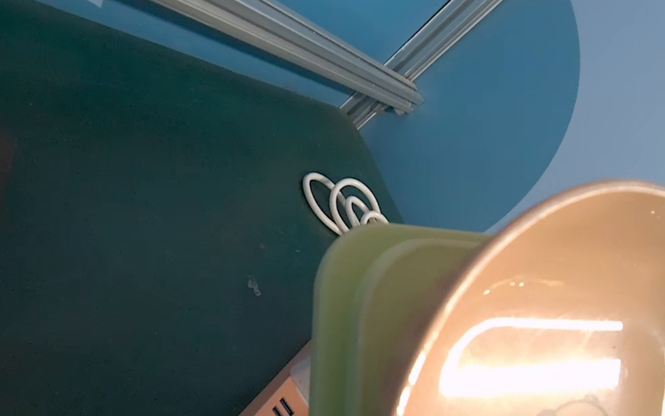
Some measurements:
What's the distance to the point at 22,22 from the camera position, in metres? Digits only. 0.333
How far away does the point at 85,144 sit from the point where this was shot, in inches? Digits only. 12.2
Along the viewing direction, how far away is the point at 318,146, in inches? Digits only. 22.1
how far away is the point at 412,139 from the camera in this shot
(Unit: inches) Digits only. 26.8
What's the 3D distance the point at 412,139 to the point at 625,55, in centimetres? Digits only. 27.4
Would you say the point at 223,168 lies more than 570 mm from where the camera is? no
